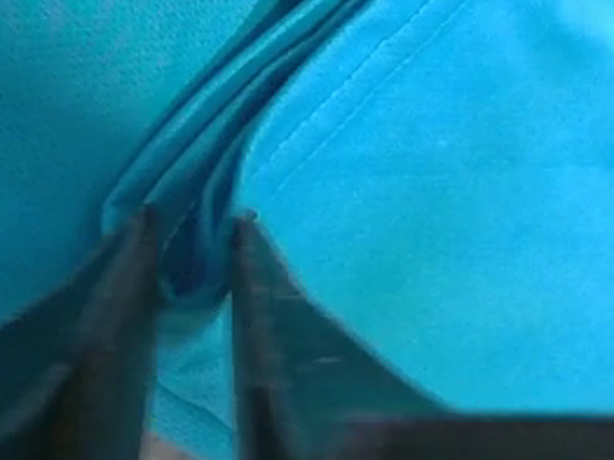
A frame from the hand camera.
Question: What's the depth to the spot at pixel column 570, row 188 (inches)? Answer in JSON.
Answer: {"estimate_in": 8.2}

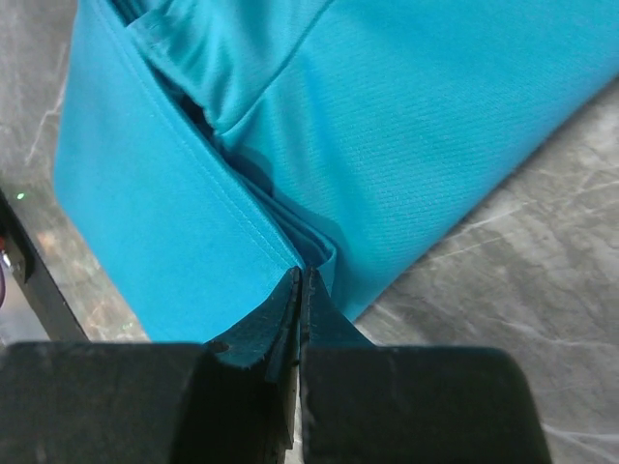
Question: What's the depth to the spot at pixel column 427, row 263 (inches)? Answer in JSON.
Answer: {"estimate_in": 5.5}

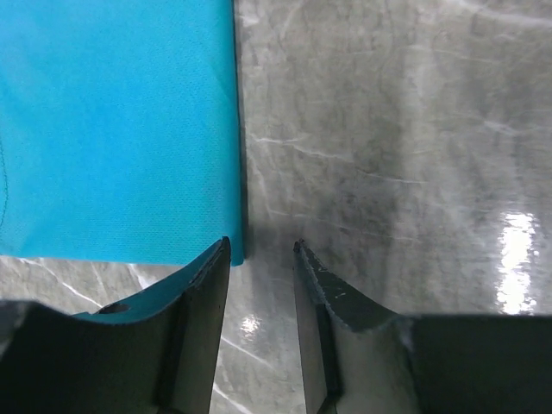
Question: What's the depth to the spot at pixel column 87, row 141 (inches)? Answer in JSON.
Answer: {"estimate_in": 7.4}

